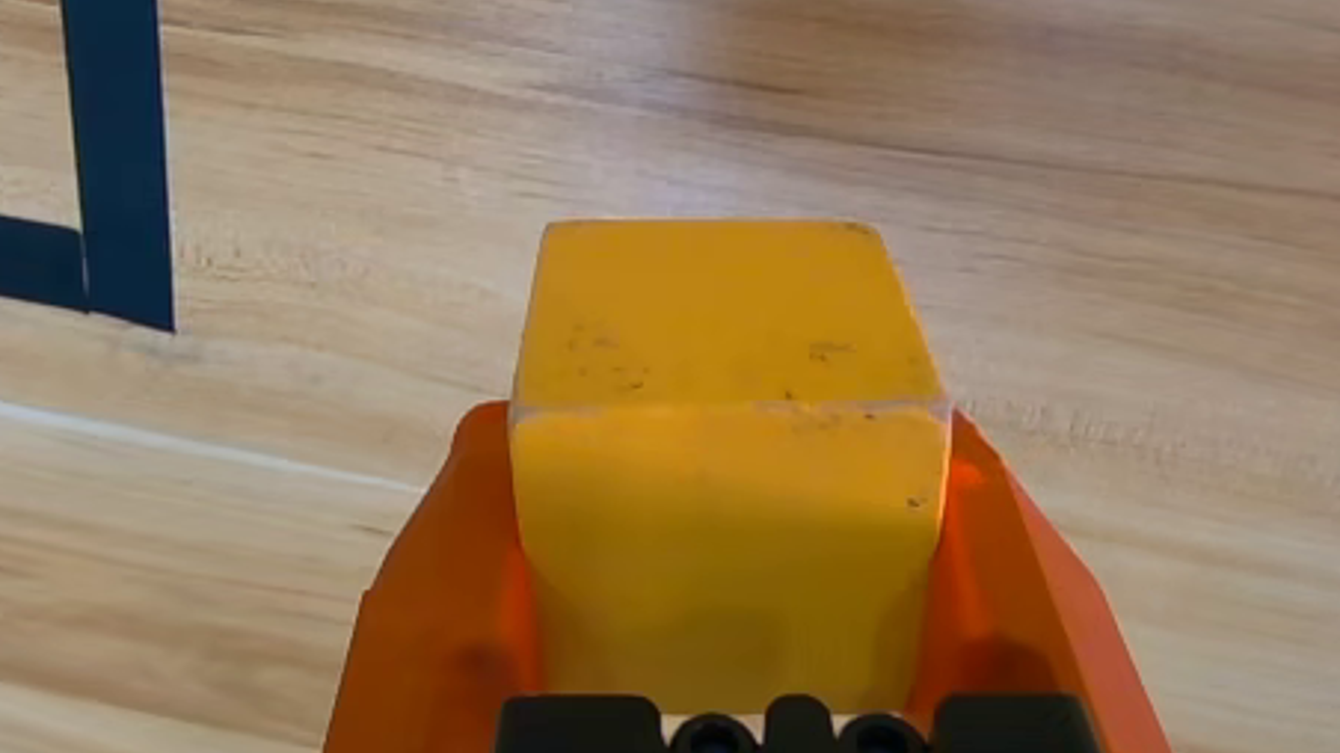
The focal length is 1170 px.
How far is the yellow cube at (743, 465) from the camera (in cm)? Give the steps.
Real size ≈ 4.2 cm
Endpoints: (514, 465), (944, 465)
Size in the image = 944 − 514 = 430 px
Depth = focal length × real size ÷ size in the image = 1170 × 4.2 ÷ 430 = 11.4 cm
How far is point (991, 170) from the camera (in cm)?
21.4
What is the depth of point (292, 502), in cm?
27.1
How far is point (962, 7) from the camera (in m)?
0.201
